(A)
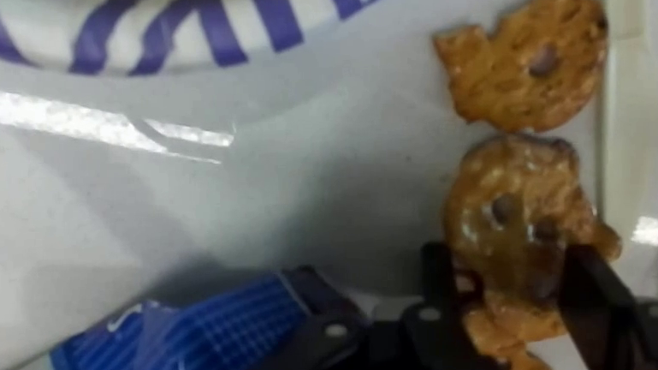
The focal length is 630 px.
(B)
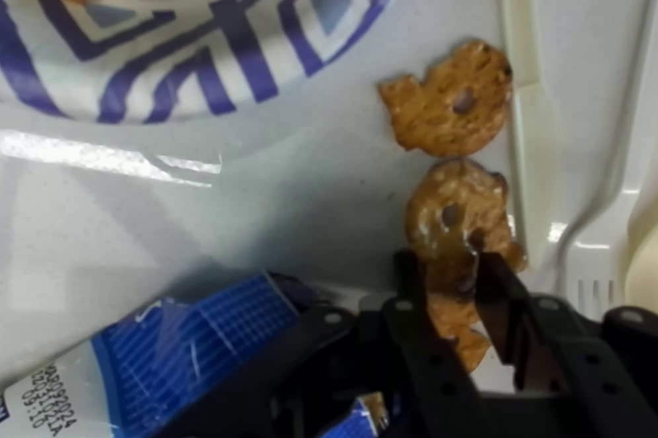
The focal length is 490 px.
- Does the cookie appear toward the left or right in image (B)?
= right
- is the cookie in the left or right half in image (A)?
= right
